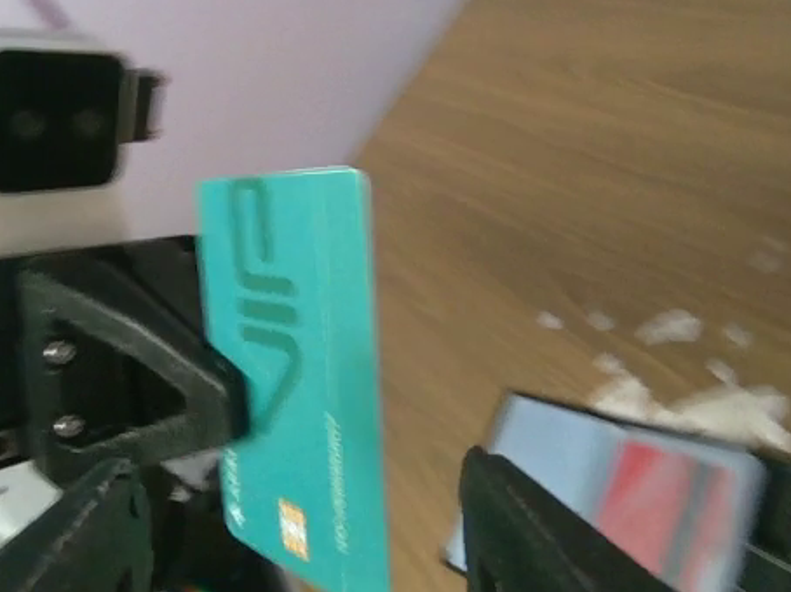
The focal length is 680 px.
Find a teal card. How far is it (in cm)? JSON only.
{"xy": [286, 249], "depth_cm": 13.5}
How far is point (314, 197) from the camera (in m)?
0.127
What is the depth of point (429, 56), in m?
0.690
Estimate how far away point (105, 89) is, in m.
0.199
